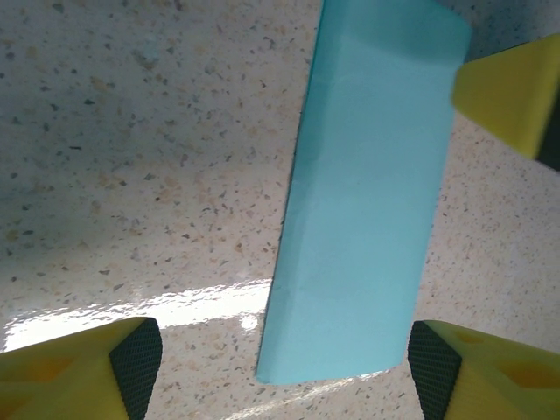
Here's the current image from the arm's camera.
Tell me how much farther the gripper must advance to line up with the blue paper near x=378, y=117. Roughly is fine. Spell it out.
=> Ten centimetres.
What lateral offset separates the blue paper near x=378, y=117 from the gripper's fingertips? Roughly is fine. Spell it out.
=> Right four centimetres.
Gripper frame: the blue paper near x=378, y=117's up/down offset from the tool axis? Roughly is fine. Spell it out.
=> Up four centimetres.
